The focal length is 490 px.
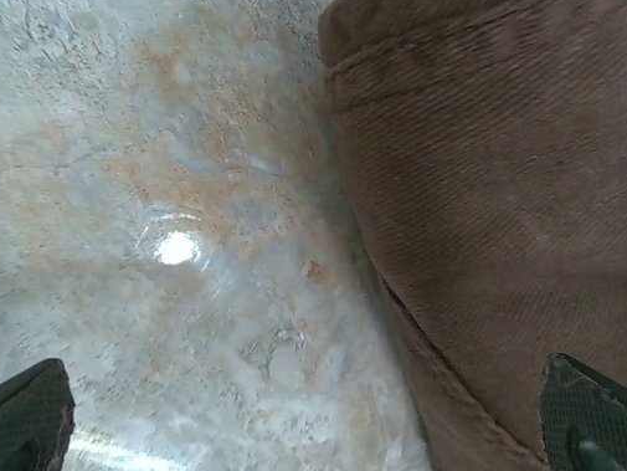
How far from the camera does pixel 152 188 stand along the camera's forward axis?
0.130 metres

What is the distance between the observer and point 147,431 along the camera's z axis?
0.134 meters

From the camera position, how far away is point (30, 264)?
4.44 inches

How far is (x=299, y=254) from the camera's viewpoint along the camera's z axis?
162 millimetres

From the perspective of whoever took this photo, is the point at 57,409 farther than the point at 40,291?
No

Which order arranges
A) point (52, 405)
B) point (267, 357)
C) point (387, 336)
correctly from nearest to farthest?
point (52, 405) → point (267, 357) → point (387, 336)

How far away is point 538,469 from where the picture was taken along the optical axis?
163 millimetres

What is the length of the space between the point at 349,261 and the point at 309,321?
1.02 inches

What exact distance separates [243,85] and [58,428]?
10.2 centimetres

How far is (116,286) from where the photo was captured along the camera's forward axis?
0.412 feet

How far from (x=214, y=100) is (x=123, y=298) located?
0.200 ft

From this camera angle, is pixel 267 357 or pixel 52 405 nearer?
pixel 52 405

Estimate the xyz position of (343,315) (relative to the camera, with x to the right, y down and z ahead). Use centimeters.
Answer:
(1.1, 2.8, 17.6)

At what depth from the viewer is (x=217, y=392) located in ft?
0.480

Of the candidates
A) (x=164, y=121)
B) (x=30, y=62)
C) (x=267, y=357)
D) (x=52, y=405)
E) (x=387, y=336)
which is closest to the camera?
(x=52, y=405)

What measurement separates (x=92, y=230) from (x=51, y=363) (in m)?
0.041

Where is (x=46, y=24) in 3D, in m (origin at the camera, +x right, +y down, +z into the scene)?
(-0.064, -0.050, 0.111)

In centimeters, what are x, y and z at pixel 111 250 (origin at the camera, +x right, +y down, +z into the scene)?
(-5.2, 0.4, 12.4)

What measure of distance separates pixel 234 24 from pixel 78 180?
0.064 meters

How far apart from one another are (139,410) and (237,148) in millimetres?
79

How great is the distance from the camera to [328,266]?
6.69 inches

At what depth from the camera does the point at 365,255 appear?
0.180 meters

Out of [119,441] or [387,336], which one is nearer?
[119,441]
